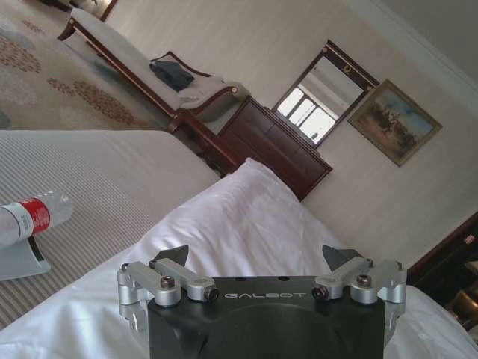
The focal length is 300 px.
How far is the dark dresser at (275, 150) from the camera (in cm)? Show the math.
Physical span ≈ 113.8 cm
Edge pixels: (233, 116), (317, 184)
Span in pixels = √((317 - 233)² + (184 - 116)²) = 108 px
Distance from the camera = focal length × physical span / span in pixels = 300 × 113.8 / 108 = 316.1 cm
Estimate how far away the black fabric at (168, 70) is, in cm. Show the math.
Physical span ≈ 43.5 cm
Edge pixels: (155, 60), (187, 86)
Span in pixels = √((187 - 155)² + (86 - 60)²) = 41 px
Distance from the camera = focal length × physical span / span in pixels = 300 × 43.5 / 41 = 318.3 cm
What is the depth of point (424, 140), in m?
3.263
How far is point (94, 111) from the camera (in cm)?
225.2
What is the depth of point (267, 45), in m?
3.391
